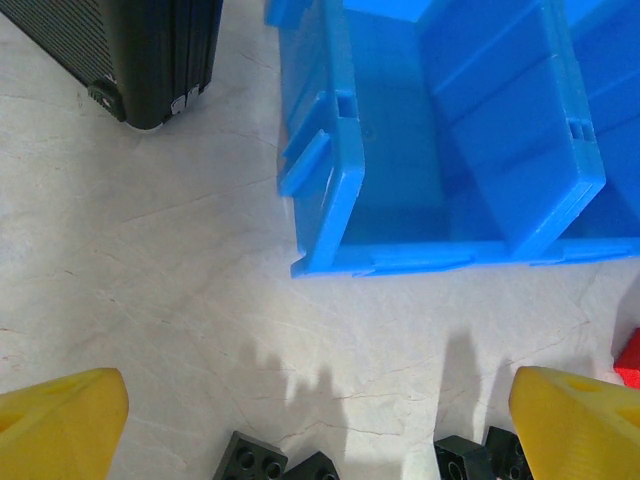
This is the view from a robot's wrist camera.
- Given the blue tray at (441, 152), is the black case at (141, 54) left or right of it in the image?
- left
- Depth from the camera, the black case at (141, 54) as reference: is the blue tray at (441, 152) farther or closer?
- farther
